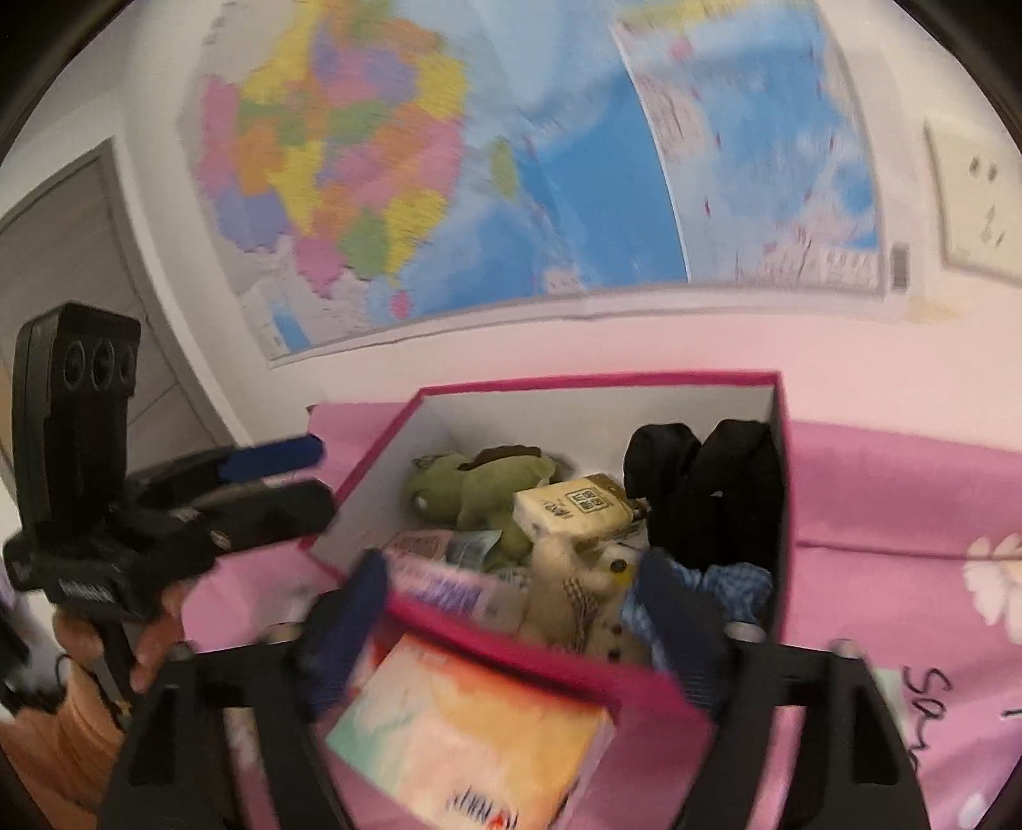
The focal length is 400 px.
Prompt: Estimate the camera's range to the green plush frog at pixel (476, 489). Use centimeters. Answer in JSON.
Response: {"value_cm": 27.9}

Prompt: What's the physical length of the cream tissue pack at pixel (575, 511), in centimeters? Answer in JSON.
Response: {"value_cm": 7.7}

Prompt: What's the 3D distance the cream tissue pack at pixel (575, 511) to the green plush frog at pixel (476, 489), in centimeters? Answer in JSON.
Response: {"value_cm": 7.6}

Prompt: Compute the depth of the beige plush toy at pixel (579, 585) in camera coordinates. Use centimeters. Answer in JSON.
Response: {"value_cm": 19.7}

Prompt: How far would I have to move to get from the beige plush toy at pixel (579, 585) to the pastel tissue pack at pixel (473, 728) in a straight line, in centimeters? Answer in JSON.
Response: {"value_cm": 9.3}

